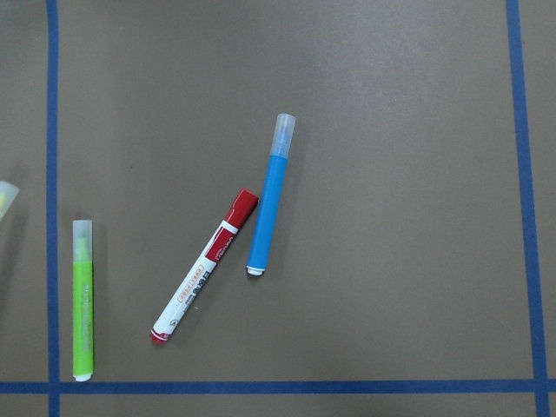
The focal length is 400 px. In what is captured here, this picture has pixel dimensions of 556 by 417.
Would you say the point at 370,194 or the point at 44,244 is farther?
the point at 44,244

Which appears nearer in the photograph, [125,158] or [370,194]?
[370,194]

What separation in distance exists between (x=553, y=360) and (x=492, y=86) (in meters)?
0.22

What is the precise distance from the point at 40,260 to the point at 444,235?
34.3cm

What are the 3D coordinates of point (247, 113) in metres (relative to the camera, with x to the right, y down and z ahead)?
(-0.026, -0.080, 0.343)

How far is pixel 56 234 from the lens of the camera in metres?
0.35

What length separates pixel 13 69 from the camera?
36.7cm

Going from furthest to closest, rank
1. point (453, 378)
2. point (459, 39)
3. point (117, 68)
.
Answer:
point (117, 68), point (459, 39), point (453, 378)

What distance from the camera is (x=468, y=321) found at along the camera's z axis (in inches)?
12.31

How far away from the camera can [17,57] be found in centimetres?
36.8

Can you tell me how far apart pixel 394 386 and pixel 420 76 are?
251mm

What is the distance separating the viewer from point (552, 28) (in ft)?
1.06

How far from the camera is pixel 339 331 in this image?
32.1cm

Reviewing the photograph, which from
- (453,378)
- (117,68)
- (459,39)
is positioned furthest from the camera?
(117,68)

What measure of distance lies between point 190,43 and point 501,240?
12.10 inches

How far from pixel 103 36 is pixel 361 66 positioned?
0.23 meters

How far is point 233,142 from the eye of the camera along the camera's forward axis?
0.34 meters

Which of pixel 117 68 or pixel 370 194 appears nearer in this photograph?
pixel 370 194

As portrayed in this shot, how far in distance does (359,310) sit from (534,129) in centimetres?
20.1

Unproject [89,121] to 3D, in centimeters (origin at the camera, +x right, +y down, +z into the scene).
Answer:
(-16.7, -7.6, 35.6)

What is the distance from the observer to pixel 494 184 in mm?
319

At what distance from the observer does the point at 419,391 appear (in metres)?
0.31

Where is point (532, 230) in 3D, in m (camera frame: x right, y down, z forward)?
(0.199, 0.019, 0.314)
